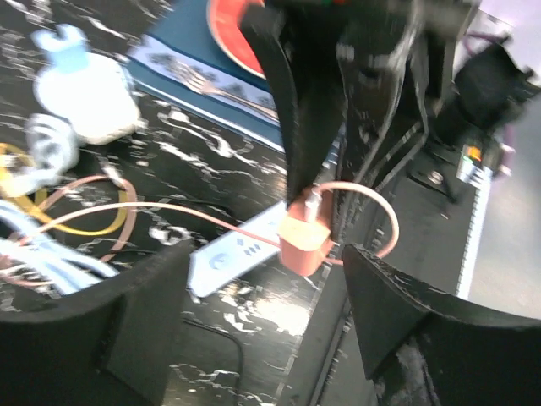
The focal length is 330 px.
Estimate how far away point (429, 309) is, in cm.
7.6
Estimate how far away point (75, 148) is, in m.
0.366
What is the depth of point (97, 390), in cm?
7.1
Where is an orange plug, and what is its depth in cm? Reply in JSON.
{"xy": [307, 243], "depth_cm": 18.2}
